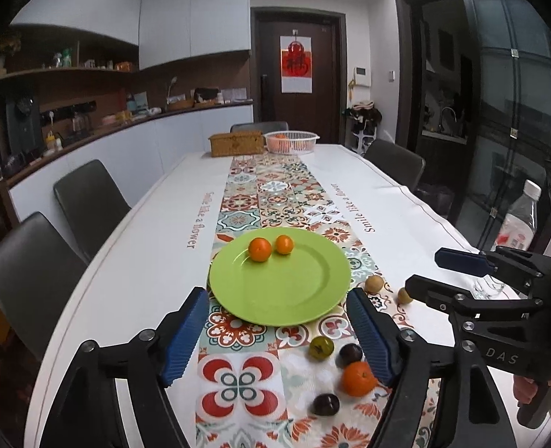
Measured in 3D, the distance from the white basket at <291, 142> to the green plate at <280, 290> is 0.8 metres.
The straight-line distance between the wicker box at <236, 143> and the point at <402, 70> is 1.6 metres.
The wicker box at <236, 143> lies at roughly 1.0 metres from the camera.
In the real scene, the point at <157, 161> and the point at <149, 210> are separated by 1.4 metres, point to point.
